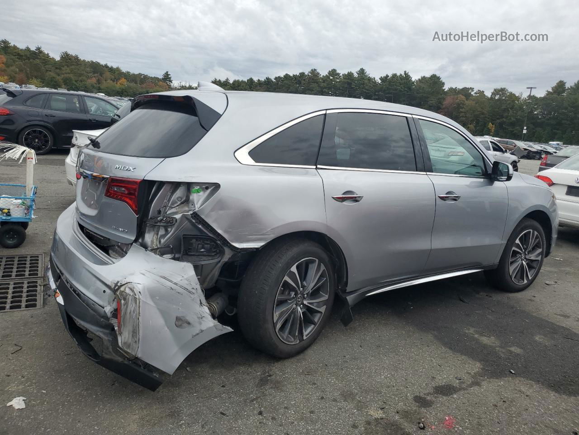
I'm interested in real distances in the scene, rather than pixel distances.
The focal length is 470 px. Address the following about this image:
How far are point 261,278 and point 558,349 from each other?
2445 mm

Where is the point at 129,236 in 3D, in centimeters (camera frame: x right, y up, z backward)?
(-92, -11, -267)

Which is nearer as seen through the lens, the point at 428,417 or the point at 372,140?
the point at 428,417

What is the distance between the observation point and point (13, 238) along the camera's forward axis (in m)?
4.89

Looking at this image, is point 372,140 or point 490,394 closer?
point 490,394

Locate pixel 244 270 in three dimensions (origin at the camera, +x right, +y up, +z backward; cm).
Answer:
(-29, -34, -302)

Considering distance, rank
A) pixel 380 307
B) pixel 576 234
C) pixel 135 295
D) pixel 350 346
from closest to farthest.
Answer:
pixel 135 295
pixel 350 346
pixel 380 307
pixel 576 234

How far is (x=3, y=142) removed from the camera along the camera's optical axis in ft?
15.4

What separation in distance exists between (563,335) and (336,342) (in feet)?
6.42

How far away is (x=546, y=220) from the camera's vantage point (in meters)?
4.91

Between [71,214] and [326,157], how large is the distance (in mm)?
1894

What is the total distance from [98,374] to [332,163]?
2.02 m

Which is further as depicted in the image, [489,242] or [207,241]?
[489,242]

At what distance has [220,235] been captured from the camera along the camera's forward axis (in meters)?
2.68

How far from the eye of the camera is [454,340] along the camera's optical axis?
3.64 m

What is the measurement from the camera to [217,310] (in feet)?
9.45

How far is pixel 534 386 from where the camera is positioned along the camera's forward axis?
3.03m

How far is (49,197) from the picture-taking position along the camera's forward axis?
7.36 metres

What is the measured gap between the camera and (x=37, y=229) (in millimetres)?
5605

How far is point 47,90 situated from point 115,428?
453 inches

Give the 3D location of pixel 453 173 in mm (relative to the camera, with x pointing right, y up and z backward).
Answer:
(1417, 382, -4039)

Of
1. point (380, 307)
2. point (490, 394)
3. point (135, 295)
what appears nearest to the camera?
point (135, 295)

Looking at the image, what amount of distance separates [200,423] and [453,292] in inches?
125
